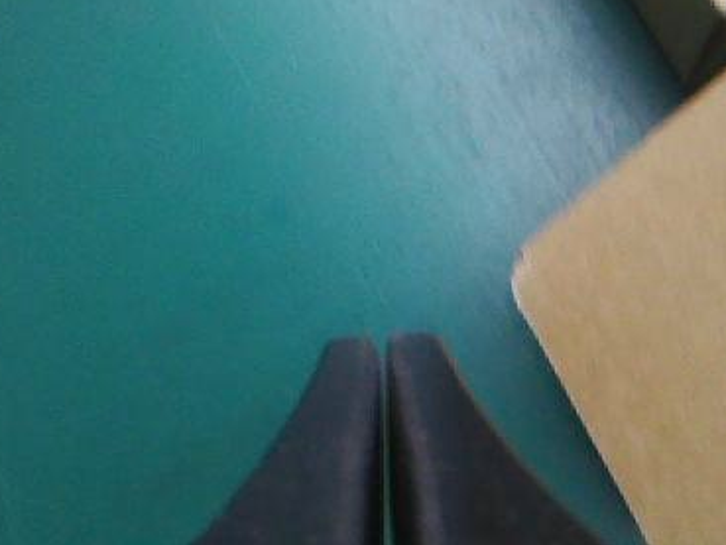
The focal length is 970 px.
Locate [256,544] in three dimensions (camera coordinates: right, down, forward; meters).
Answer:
(-0.008, 0.020, 0.077)

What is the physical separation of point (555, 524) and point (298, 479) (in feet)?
0.072

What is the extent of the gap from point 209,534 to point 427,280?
264 millimetres

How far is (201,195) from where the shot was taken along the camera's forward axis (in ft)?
1.186

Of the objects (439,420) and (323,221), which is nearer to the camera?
(439,420)

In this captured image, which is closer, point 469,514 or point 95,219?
point 469,514

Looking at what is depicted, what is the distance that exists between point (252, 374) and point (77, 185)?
10.2cm

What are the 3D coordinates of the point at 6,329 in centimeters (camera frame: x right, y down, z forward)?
(-13.2, 2.1, 37.0)

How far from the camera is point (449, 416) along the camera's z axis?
9.6cm

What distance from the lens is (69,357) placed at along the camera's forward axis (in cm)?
36.3

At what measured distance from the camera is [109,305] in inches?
14.27

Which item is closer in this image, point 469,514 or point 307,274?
point 469,514

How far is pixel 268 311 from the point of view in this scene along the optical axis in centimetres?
34.9

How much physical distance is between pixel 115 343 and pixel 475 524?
297 mm

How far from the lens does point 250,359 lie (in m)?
0.348

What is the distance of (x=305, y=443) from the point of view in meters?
0.093

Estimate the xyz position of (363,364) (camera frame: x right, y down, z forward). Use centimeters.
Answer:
(0.0, 1.0, 10.8)

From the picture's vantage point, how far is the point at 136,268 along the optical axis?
0.363 metres

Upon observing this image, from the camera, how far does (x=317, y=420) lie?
0.317ft
